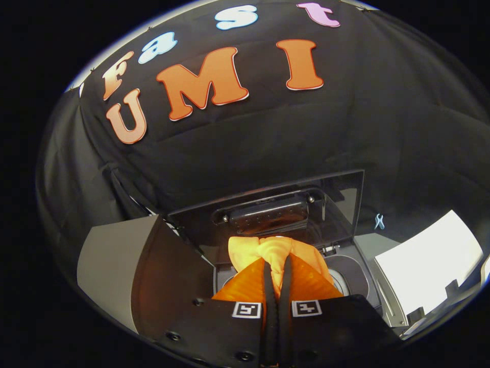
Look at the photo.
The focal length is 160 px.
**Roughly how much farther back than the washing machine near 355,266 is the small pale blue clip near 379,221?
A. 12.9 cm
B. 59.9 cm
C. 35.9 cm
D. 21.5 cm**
B

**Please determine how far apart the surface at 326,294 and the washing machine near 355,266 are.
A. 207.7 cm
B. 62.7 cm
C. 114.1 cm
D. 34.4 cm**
D

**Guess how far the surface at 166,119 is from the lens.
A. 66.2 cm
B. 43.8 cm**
A

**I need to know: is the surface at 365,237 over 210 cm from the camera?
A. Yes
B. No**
B

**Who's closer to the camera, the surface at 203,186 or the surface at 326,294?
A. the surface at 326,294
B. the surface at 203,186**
A

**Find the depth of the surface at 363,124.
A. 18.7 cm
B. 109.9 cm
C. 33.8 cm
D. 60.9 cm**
D

